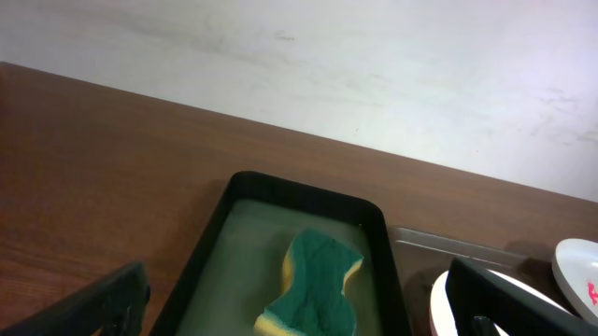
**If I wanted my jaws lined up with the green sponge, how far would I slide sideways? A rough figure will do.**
1 centimetre right.

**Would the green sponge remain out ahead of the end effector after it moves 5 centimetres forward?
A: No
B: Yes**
B

